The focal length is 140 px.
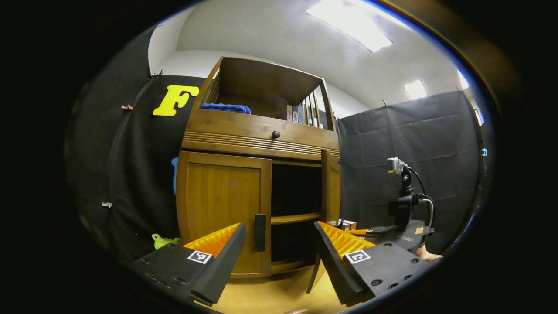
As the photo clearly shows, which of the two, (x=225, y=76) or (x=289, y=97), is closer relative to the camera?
(x=225, y=76)

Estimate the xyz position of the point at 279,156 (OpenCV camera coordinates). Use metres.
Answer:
(0.006, -0.008, 0.429)

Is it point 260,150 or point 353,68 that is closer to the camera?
point 260,150

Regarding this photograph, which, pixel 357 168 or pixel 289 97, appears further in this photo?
pixel 357 168

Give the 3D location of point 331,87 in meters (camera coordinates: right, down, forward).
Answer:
(0.891, -1.329, 1.917)

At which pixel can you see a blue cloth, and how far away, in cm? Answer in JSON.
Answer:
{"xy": [226, 107], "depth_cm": 44.9}

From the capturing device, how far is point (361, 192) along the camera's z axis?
1.056 metres

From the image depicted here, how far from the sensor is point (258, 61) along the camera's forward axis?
56.7 cm

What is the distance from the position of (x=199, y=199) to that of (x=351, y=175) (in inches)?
48.85

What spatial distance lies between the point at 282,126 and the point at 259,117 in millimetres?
87

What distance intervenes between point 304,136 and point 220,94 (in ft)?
2.359

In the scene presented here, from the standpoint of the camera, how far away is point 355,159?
3.863 ft

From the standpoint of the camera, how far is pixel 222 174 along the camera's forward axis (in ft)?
1.191

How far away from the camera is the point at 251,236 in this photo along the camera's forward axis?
350mm

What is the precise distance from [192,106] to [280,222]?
0.949 metres

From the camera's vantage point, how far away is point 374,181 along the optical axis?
3.219 ft

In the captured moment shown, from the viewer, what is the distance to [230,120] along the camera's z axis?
1.336ft

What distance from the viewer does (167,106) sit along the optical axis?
2.234 ft

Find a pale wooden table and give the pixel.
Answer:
(279, 292)

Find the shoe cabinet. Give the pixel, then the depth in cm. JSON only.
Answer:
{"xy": [261, 135], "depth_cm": 42.8}
